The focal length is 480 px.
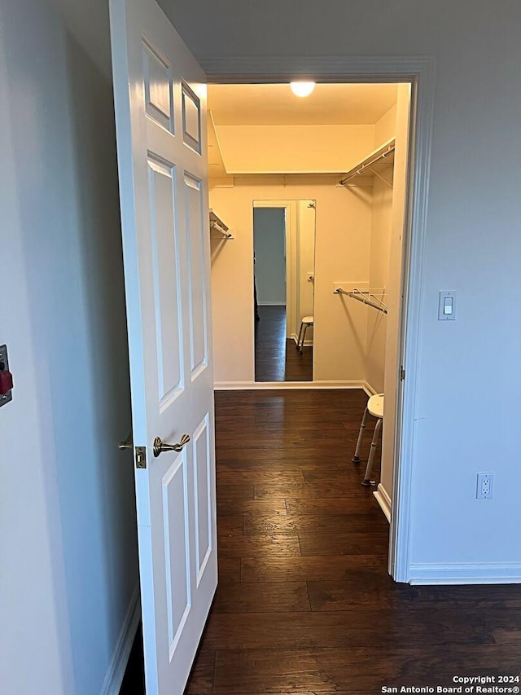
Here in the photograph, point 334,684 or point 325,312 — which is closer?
point 334,684

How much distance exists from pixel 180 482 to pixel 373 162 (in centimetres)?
303

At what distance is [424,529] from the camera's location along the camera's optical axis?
2.12 metres

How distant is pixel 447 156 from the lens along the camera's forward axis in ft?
6.03

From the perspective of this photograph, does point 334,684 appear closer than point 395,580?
Yes

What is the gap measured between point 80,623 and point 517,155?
84.8 inches

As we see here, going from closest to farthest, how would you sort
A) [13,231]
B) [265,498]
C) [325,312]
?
[13,231]
[265,498]
[325,312]

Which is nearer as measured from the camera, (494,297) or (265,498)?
(494,297)

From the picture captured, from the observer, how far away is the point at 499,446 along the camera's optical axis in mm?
2070

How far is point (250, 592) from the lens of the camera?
6.82 ft

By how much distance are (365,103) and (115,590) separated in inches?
147

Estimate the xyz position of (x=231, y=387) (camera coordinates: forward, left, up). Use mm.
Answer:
(5215, 311, -429)

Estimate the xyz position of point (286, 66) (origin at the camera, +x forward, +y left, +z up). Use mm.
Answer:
(1758, -93, 1018)

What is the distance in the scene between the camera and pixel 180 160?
1444mm

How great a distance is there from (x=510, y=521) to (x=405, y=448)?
0.59 meters

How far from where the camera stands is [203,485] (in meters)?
1.82

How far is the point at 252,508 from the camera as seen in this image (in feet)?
9.02

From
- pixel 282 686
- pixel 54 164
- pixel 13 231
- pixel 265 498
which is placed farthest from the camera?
pixel 265 498

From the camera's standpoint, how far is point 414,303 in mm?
1928

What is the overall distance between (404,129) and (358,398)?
2954mm

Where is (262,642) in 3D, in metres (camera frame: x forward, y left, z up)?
(1.81, -0.01, -1.10)

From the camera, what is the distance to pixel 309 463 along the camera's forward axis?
3.34 metres

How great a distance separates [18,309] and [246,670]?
146 centimetres
